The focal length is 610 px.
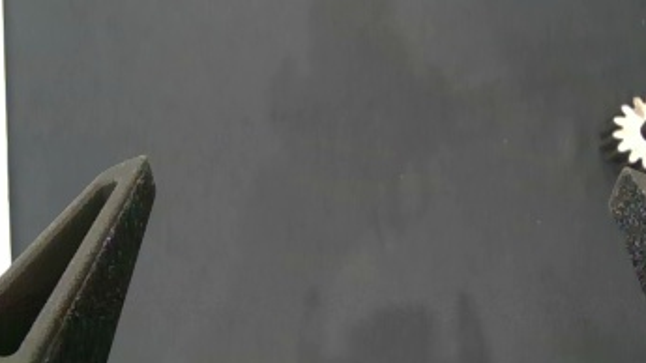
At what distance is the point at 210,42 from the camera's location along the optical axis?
1.598ft

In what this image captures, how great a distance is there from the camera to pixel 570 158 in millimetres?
438

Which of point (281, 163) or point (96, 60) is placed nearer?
point (281, 163)

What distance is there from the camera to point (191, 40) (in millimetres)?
489

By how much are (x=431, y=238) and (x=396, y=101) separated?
0.349 ft

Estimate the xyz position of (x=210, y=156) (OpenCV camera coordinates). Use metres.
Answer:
(-0.086, -0.019, 0.470)

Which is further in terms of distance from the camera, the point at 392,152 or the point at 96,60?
the point at 96,60

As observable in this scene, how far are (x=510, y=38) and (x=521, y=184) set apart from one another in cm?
11.2

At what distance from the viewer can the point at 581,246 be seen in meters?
0.426

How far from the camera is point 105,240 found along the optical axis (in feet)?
0.319

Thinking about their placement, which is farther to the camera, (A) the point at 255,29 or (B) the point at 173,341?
(A) the point at 255,29

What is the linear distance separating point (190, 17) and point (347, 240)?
219 millimetres

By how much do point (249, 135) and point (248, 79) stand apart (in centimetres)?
4.5

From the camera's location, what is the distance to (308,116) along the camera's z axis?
46.7cm

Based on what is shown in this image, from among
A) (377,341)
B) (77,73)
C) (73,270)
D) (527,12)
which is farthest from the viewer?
(77,73)

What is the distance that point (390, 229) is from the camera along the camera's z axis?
0.445 metres

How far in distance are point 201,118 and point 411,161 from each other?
0.165 meters

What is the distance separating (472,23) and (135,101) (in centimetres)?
26.9

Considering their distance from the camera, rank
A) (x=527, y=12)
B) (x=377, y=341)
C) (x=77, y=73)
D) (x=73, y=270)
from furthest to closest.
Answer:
(x=77, y=73), (x=527, y=12), (x=377, y=341), (x=73, y=270)

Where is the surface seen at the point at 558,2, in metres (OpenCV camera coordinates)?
(0.179, -0.135, 0.460)

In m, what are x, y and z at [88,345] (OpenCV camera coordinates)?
(-0.035, 0.025, 0.090)

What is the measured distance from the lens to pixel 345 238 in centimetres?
44.7

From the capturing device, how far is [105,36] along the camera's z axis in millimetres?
499
